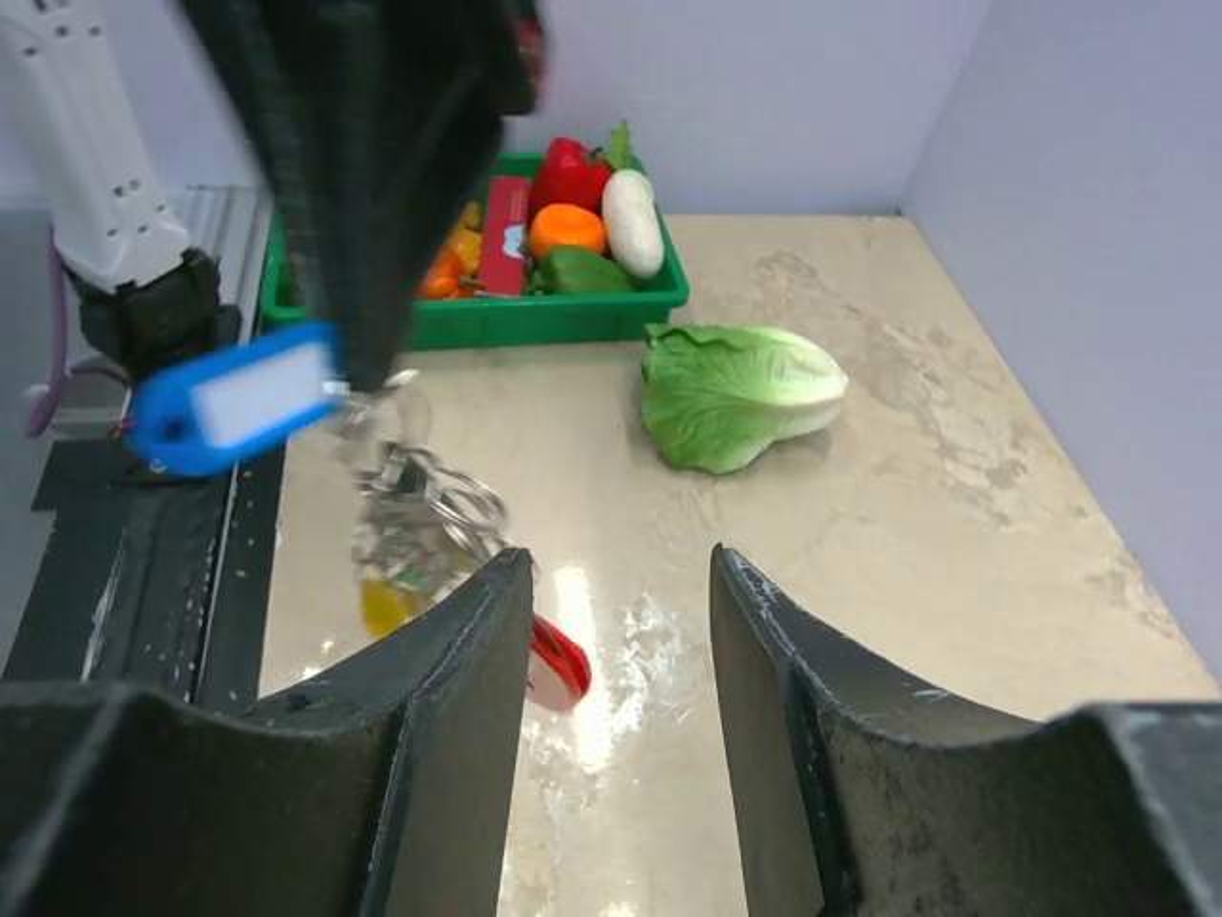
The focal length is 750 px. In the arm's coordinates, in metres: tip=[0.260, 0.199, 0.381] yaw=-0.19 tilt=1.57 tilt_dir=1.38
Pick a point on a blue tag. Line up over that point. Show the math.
Blue tag: pixel (231, 402)
Where the gripper would land: (554, 907)
Error right in the picture ≈ -0.079 m
Error up in the picture ≈ 0.024 m
Picture right, in the arm's axes = (cos(yaw), sin(yaw)) = (cos(-0.19), sin(-0.19)) = (0.982, -0.189)
Picture up, in the arm's axes = (-sin(yaw), cos(yaw)) = (0.189, 0.982)
Move = error right * picture right + error up * picture up = -0.079 * (0.982, -0.189) + 0.024 * (0.189, 0.982) = (-0.073, 0.038) m
Target = tip + move = (0.260, 0.199) + (-0.073, 0.038) = (0.187, 0.237) m
Length of the move = sqrt((-0.073)^2 + 0.038^2) = 0.082 m
Lined up before moving (within 0.02 m)? 0.082 >= 0.02, so no
